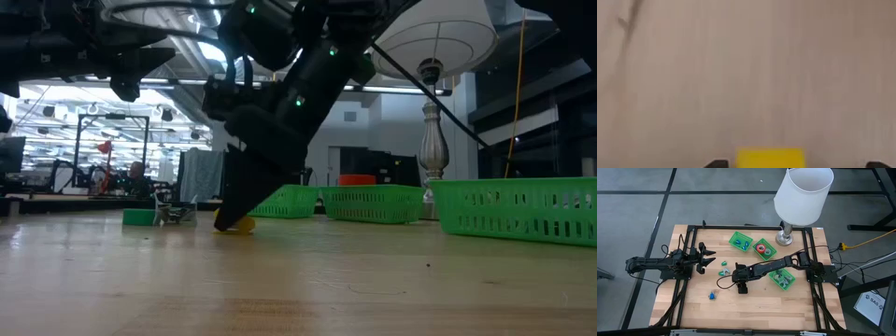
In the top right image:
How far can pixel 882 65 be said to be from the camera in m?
0.120

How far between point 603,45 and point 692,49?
2.8cm

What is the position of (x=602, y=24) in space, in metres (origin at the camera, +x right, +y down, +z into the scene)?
(-0.046, -0.019, 0.125)

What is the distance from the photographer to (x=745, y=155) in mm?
96

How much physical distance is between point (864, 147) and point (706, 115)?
0.050m

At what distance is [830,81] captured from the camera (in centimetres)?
11.9

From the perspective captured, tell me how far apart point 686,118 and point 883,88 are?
0.206 feet

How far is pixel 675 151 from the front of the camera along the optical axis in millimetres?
114

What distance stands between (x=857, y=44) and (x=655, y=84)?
6.6 cm

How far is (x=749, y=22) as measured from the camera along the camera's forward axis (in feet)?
0.409

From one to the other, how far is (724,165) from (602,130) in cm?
4.2

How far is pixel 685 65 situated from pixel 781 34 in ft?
0.107

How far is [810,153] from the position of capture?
0.113 meters

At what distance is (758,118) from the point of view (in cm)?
11.6

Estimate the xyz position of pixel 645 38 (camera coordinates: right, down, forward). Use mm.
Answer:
(-32, -14, 124)

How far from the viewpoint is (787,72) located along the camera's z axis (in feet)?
0.394

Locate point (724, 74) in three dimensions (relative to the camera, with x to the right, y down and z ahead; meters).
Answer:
(-0.007, -0.003, 0.120)

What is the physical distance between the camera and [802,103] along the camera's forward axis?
11.7 centimetres
